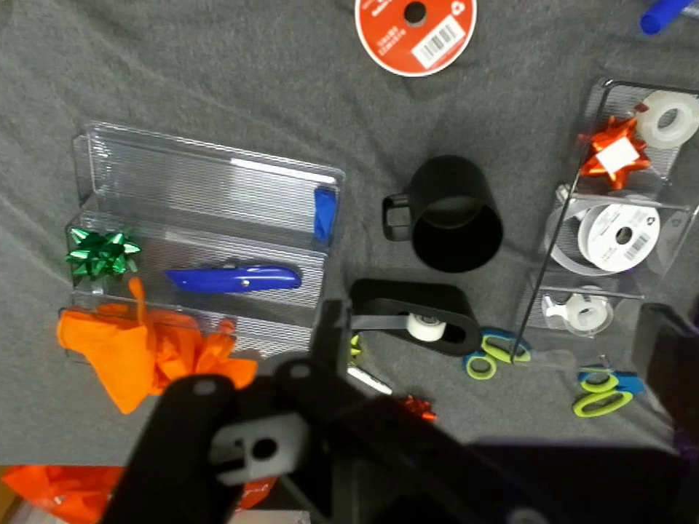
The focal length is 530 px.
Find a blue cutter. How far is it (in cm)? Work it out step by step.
Pixel: (234, 279)
Edges: (174, 283), (300, 275)
Span in the image = √((300 - 174)² + (283 - 275)²) = 126 px
Physical span ≈ 13.0 cm
Distance from the camera = focal length × physical span / span in the image = 530 × 13.0 / 126 = 54.7 cm
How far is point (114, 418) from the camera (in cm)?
76.6
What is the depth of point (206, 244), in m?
0.57
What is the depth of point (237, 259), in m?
0.57
